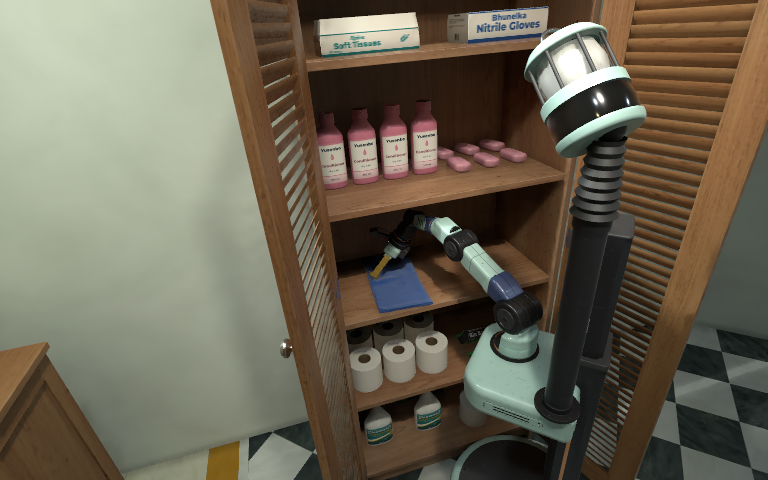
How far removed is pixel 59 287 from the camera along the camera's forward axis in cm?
123.6

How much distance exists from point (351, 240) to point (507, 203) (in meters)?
0.569

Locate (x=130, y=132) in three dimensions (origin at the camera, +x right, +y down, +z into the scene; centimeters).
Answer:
(-69.3, -29.4, 110.5)

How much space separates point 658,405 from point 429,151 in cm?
92.8

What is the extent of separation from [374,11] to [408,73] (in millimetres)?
193

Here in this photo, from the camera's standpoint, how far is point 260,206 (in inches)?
21.46

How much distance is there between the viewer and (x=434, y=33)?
46.86 inches

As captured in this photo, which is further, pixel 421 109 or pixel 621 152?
pixel 421 109

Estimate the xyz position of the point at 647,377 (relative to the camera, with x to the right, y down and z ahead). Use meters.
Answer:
(0.710, 0.370, 1.088)

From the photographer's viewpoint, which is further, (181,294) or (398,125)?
(181,294)

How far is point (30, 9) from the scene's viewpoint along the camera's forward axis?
0.940 metres

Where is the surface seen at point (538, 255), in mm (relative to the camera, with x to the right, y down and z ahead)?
(502, 50, 1313)

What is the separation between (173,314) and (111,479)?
0.570 meters

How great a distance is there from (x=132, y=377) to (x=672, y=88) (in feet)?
5.918

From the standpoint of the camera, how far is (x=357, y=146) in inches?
42.83

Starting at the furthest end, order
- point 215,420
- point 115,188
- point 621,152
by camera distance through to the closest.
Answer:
point 215,420, point 115,188, point 621,152

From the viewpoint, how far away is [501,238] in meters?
1.511

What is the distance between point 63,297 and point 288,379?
0.820 metres

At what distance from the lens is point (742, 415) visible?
1.658m

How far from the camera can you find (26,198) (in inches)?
43.57

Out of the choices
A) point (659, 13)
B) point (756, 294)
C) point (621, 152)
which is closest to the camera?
point (621, 152)

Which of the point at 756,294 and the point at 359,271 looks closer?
the point at 359,271

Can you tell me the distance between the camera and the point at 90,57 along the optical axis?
39.75 inches
